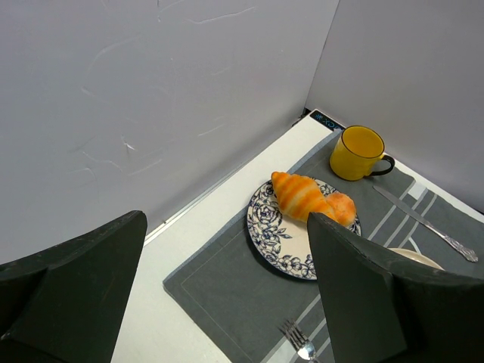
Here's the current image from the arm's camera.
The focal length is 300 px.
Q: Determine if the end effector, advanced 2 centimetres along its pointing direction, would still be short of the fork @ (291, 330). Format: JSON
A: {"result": true}
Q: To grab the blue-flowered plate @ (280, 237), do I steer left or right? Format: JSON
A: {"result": "right"}
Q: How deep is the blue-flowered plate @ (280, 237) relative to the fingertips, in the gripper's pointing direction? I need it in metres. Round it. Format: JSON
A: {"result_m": 0.19}
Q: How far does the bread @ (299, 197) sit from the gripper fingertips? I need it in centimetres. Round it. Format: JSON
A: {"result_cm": 39}
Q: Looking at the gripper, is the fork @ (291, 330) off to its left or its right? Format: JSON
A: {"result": "right"}
